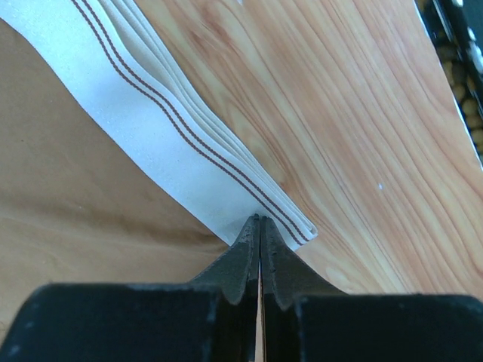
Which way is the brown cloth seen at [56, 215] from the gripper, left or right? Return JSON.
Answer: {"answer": "left"}
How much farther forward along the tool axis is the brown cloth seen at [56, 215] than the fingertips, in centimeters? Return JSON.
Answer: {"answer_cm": 1.2}
